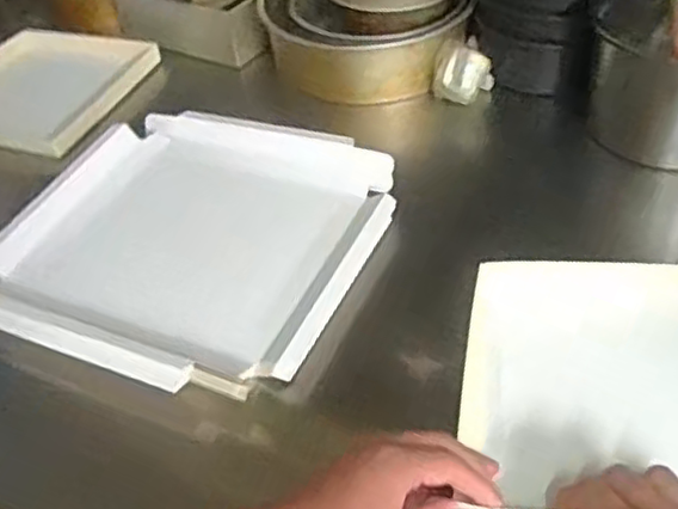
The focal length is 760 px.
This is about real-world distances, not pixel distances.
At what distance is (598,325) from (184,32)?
63.8 cm

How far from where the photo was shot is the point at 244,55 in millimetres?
955

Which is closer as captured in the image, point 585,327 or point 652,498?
point 652,498

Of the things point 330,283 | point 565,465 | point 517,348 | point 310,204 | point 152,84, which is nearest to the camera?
point 565,465

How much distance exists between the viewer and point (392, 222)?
72.1 centimetres

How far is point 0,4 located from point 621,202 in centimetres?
94.6

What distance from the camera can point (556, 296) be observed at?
24.19 inches

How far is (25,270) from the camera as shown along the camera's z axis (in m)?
0.712

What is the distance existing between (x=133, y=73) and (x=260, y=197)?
30.1cm

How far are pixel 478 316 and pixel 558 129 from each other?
13.69 inches

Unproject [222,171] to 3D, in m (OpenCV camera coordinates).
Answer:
(-0.122, -0.087, 0.796)

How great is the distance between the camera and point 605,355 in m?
0.587

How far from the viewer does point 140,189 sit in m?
0.788

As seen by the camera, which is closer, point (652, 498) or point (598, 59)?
point (652, 498)

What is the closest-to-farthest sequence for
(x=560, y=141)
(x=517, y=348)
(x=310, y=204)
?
(x=517, y=348)
(x=310, y=204)
(x=560, y=141)

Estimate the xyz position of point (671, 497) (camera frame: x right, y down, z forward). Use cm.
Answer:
(19.9, 14.5, 45.9)

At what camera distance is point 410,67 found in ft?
2.834

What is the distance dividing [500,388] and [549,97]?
1.392ft

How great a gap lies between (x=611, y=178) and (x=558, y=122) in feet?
0.279

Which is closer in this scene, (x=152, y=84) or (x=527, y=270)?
(x=527, y=270)

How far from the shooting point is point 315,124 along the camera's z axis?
96.0 centimetres

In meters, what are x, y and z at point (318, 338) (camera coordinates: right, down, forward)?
(-0.017, 0.070, 0.632)

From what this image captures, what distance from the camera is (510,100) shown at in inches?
34.59
